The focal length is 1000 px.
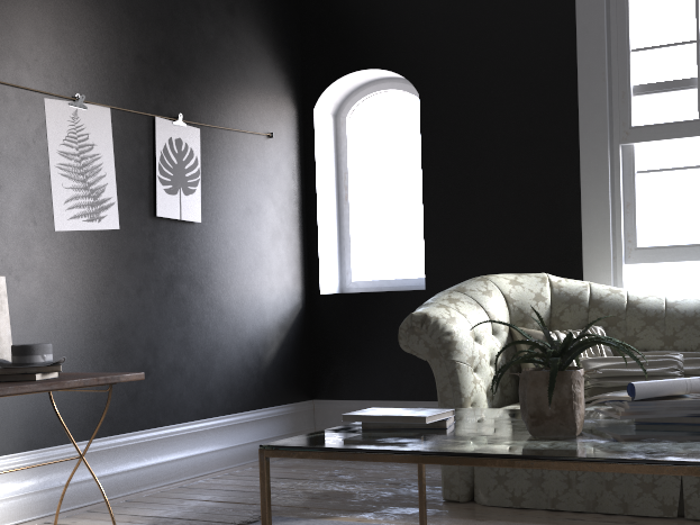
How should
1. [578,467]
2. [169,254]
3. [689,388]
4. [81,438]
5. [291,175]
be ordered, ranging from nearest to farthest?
[578,467] < [689,388] < [81,438] < [169,254] < [291,175]

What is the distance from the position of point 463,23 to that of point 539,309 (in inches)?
86.9

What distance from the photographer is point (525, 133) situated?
21.0ft

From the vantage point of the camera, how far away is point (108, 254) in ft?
17.8

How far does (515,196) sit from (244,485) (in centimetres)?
251

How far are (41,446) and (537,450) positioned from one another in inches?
122

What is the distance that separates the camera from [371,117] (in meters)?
7.34

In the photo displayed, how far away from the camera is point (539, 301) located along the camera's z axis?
17.8 feet

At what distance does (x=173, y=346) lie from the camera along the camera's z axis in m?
5.84

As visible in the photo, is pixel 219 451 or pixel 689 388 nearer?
pixel 689 388

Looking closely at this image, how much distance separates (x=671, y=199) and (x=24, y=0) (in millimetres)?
3706

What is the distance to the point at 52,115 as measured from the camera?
515 cm

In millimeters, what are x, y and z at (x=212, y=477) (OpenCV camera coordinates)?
(-810, 1268, 5857)

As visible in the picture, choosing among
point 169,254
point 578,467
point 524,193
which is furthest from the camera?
point 524,193

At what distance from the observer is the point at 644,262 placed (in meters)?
5.94

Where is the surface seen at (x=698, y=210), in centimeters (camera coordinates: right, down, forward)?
(205, -31, 582)

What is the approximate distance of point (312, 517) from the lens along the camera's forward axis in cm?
457

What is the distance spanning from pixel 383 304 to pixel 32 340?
263 cm

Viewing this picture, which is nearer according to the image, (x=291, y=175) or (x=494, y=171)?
(x=494, y=171)

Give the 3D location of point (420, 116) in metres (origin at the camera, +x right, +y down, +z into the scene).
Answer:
(0.48, -0.98, 6.77)

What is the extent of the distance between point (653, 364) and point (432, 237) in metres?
2.16

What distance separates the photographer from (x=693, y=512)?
4163 mm

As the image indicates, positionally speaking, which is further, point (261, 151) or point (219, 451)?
point (261, 151)
